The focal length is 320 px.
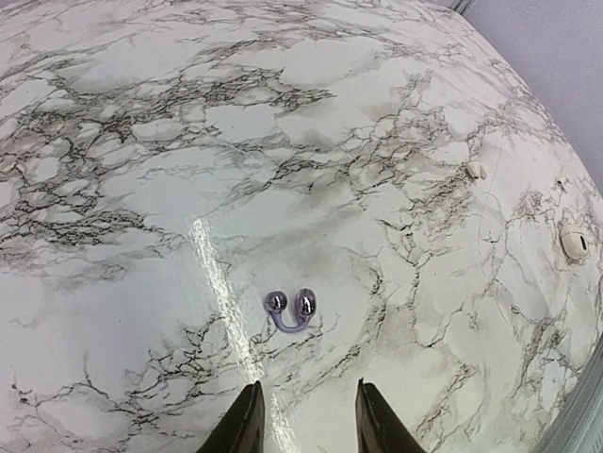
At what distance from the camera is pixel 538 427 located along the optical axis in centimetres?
20.1

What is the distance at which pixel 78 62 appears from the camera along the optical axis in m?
0.215

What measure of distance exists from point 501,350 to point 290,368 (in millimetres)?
182

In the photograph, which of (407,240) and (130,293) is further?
(407,240)

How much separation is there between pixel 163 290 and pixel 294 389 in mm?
94

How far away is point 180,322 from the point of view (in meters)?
0.165

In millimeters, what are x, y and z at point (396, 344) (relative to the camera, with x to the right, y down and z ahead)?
(59, 74, 198)

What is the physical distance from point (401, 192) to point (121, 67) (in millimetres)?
273

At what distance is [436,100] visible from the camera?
34.4cm

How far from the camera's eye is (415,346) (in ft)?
0.660

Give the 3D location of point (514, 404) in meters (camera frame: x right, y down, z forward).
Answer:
(0.177, 0.145, 0.204)

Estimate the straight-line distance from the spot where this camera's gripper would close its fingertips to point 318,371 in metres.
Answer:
0.089

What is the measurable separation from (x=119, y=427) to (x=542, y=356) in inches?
13.58

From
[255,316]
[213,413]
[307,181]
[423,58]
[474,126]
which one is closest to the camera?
[213,413]

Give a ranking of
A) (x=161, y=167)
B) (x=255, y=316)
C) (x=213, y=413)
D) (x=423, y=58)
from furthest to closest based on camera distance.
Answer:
(x=423, y=58) > (x=161, y=167) > (x=255, y=316) > (x=213, y=413)

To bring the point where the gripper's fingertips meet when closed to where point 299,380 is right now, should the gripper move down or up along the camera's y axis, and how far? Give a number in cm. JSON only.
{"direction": "down", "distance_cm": 3.2}

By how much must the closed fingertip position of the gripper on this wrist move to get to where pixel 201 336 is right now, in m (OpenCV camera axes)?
(-0.060, 0.005, 0.073)

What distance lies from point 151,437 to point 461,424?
0.205 meters

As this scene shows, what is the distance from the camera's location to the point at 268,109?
9.85 inches

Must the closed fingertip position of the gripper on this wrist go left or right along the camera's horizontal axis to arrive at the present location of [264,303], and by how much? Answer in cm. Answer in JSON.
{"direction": "left", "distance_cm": 2.7}

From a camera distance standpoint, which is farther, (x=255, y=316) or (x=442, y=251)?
(x=442, y=251)

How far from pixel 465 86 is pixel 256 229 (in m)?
0.392

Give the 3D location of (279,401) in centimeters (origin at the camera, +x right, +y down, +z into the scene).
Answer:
(-1.6, 9.5, 16.3)

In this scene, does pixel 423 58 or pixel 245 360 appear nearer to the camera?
pixel 245 360

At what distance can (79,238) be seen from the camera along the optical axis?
6.42 inches

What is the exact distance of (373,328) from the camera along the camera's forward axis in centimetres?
19.9

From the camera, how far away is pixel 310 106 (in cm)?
26.7
